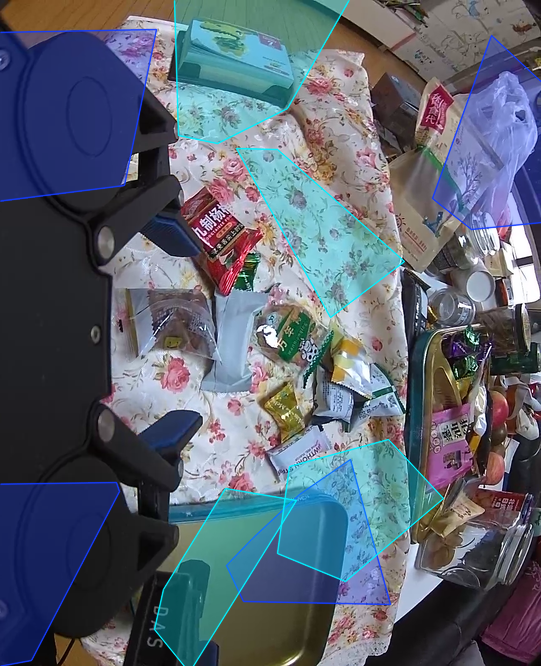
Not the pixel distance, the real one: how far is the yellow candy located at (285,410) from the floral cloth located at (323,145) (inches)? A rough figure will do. 11 inches
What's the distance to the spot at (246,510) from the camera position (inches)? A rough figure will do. 8 inches
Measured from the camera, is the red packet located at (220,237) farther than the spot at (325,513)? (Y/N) N
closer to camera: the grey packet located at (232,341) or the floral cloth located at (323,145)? The grey packet
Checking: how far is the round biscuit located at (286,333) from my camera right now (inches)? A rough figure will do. 10 inches
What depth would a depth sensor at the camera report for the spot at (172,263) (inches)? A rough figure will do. 9 inches
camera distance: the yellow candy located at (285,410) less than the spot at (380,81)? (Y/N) Y
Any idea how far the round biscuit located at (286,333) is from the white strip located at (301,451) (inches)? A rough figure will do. 4 inches
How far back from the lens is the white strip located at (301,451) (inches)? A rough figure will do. 10 inches
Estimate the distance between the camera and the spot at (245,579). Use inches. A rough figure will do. 9 inches
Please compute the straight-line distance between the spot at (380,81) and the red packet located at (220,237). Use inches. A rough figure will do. 17 inches
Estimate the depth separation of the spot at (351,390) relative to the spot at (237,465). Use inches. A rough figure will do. 2 inches
